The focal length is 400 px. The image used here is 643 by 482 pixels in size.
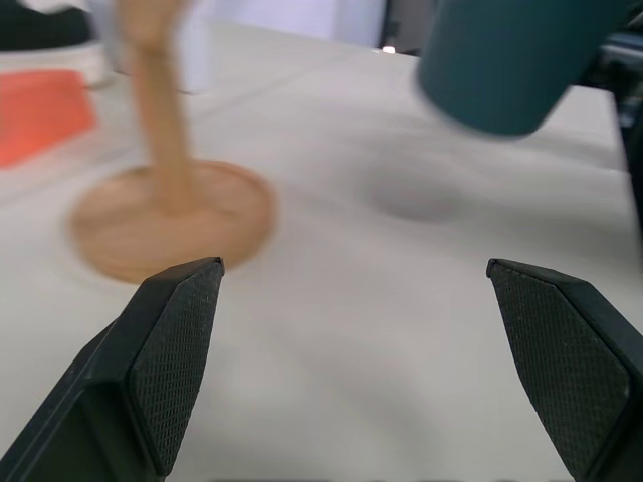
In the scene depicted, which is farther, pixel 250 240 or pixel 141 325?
pixel 250 240

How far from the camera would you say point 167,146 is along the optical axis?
0.23m

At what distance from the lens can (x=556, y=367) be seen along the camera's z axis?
7.4 centimetres

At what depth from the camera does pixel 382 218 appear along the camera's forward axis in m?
0.28

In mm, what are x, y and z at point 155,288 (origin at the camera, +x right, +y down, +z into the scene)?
(-31, 9, 74)

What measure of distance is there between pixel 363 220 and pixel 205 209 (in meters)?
0.11

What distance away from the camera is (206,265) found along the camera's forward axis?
0.09 metres

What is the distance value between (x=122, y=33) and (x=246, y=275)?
0.14m

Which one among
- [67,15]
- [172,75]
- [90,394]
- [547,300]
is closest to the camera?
[90,394]

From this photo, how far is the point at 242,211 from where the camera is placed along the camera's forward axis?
263 mm

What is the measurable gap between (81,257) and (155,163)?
7.1 centimetres

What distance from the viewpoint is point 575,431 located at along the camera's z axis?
0.227 ft

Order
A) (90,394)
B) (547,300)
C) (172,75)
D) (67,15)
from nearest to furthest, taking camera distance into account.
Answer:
1. (90,394)
2. (547,300)
3. (172,75)
4. (67,15)

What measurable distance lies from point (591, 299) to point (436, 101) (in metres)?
0.16

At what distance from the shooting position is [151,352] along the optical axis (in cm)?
6.3

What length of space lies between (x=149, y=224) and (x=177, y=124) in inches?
2.59

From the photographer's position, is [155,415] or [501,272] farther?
[501,272]

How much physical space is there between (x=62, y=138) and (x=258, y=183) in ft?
0.67

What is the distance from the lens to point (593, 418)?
0.209ft

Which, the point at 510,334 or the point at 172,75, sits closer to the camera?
the point at 510,334

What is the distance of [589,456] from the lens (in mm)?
65

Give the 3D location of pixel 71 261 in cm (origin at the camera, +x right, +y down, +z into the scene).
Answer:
(-14.5, 1.1, 22.9)

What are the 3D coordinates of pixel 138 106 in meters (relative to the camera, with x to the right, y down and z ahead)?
(-0.098, -0.072, 0.211)
